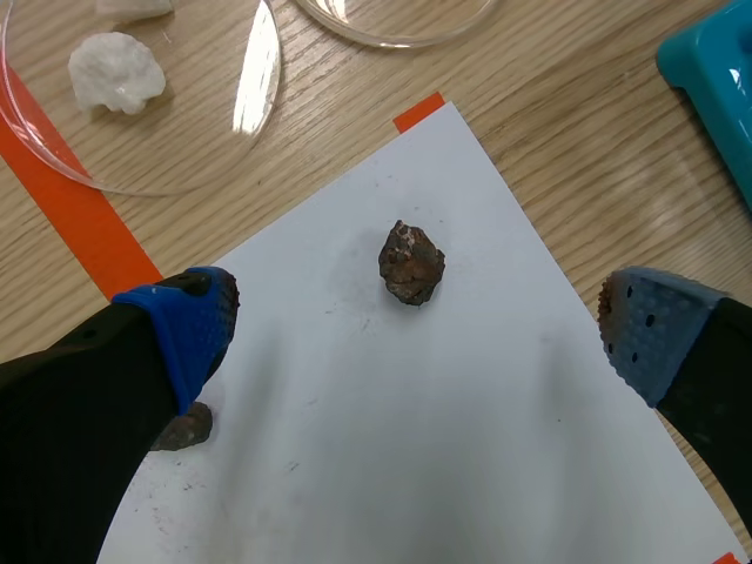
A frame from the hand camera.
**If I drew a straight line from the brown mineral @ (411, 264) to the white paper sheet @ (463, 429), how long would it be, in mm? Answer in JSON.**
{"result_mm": 66}

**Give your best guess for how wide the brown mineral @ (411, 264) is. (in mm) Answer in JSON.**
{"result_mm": 21}

